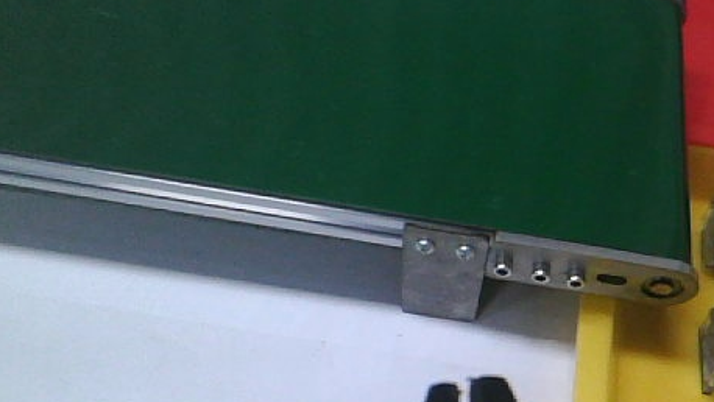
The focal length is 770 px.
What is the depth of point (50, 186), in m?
0.29
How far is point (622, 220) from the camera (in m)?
0.29
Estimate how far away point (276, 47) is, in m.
0.33
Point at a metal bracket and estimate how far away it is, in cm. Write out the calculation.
Location: (441, 257)
Edge pixels: (403, 267), (482, 278)
Apparent span = √((482 - 403)² + (278 - 267)²) = 80 px
Actual span ≈ 3.2 cm
Distance = focal length × actual span / apparent span = 770 × 3.2 / 80 = 30.8 cm
